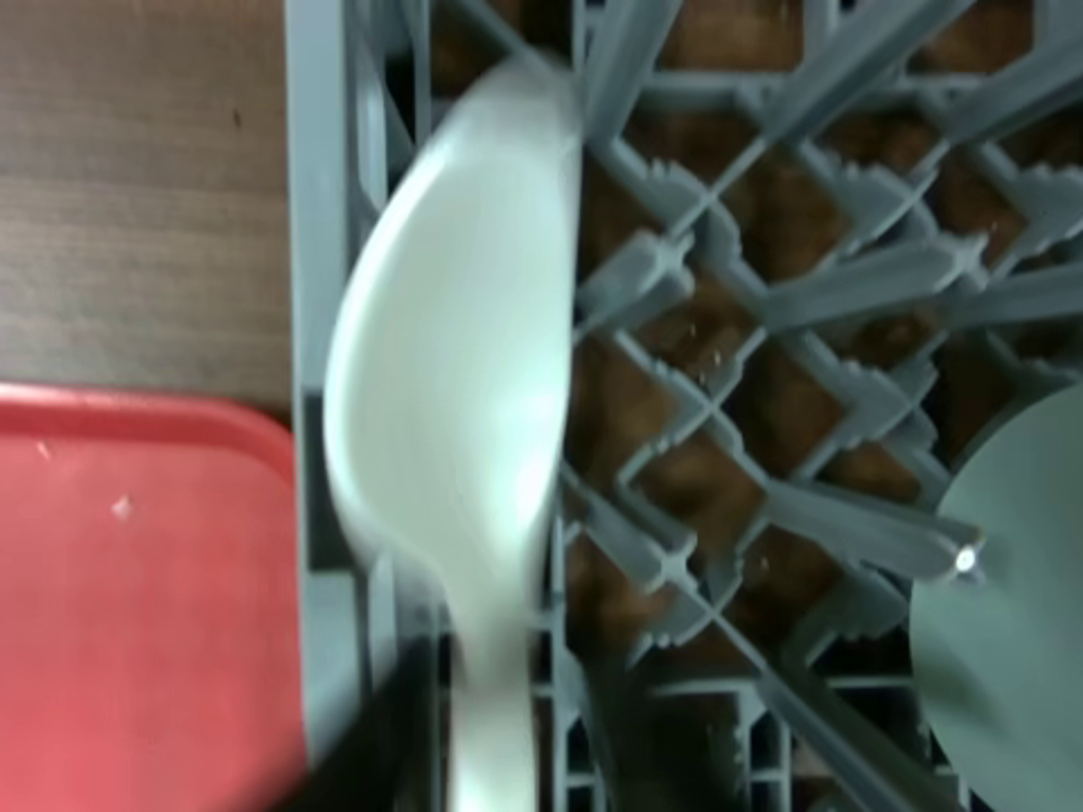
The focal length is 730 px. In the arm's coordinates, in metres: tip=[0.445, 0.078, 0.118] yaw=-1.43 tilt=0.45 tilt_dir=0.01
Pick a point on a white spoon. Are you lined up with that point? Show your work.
White spoon: at (461, 339)
Where the gripper would land: (485, 532)
Offset right in the picture ≈ -0.007 m
Offset up in the picture ≈ 0.045 m
Picture right, in the arm's axes = (cos(yaw), sin(yaw)) = (cos(-1.43), sin(-1.43)) = (0.140, -0.990)
Picture up, in the arm's axes = (-sin(yaw), cos(yaw)) = (0.990, 0.140)
Move = offset right · picture right + offset up · picture up = -0.007 · (0.140, -0.990) + 0.045 · (0.990, 0.140) = (0.044, 0.013) m
Target = tip + move = (0.445, 0.078) + (0.044, 0.013) = (0.489, 0.091) m
Length of the move = √(0.044² + 0.013²) = 0.046 m
Lined up (within 0.02 m)? 0.046 ≥ 0.02, so no
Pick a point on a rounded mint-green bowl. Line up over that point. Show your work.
Rounded mint-green bowl: at (1081, 589)
Where the gripper would land: (485, 532)
Offset right in the picture ≈ 0.111 m
Offset up in the picture ≈ 0.000 m
Picture right, in the arm's axes = (cos(yaw), sin(yaw)) = (cos(-1.43), sin(-1.43)) = (0.140, -0.990)
Picture up, in the arm's axes = (-sin(yaw), cos(yaw)) = (0.990, 0.140)
Move = offset right · picture right + offset up · picture up = 0.111 · (0.140, -0.990) + 0.000 · (0.990, 0.140) = (0.016, -0.110) m
Target = tip + move = (0.445, 0.078) + (0.016, -0.110) = (0.461, -0.032) m
Length of the move = √(0.016² + (-0.110)²) = 0.111 m
Lined up to begin with (within 0.02 m)? 0.111 ≥ 0.02, so no
